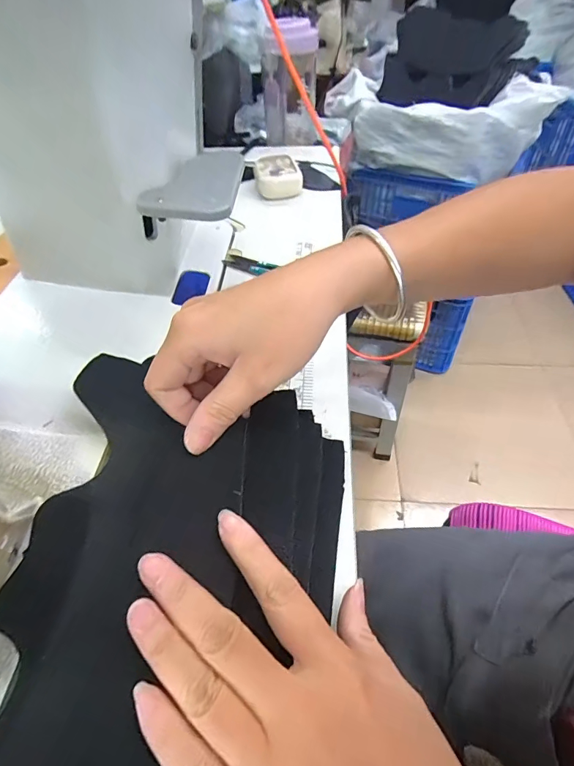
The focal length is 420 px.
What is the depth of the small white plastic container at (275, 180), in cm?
52.9
